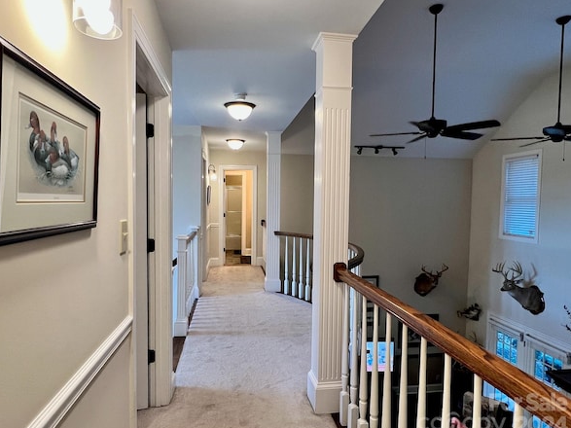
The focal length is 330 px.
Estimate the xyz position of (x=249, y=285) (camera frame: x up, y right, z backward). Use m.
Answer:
(-1.12, -0.57, -5.19)

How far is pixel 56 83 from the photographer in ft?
2.46

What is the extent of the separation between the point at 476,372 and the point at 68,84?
1.33 metres

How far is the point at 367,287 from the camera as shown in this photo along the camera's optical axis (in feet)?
5.36

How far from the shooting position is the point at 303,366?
260cm

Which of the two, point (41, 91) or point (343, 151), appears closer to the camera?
point (41, 91)

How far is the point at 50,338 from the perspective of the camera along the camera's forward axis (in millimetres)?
773

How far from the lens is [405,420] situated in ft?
4.47

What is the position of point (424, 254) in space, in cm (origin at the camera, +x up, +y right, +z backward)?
(-78, 268, -647)

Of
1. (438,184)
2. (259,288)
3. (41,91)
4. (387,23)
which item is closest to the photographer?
(41,91)

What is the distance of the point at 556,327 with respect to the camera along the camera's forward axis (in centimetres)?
463

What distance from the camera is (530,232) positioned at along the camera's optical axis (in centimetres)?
520

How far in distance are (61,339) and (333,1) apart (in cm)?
181

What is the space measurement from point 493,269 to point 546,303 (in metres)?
1.06

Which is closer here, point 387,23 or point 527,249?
point 387,23

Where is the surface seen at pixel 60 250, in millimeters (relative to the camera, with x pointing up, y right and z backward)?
(-92, -565, -821)

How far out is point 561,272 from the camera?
4.64 meters

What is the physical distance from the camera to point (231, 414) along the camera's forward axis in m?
1.98

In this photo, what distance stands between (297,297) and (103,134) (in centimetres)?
393

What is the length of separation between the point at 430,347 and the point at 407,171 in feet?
10.8

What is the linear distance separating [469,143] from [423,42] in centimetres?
328

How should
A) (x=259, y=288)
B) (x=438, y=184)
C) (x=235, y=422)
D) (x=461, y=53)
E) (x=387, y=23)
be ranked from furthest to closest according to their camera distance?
(x=438, y=184) > (x=259, y=288) > (x=461, y=53) > (x=387, y=23) > (x=235, y=422)
